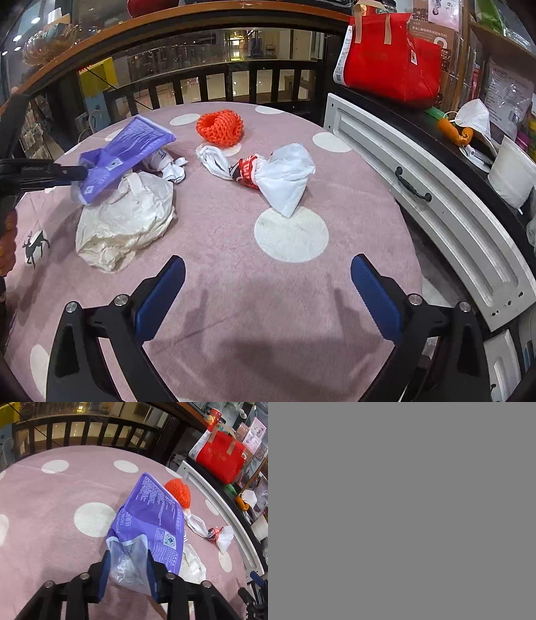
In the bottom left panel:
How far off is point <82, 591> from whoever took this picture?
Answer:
approx. 56 millimeters
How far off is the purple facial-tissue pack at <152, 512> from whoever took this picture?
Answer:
approx. 166 millimeters
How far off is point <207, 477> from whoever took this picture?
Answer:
approx. 537 millimeters
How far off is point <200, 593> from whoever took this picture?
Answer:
approx. 58 millimeters
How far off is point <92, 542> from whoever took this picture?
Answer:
approx. 159 millimeters
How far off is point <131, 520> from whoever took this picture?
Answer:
approx. 145 millimeters
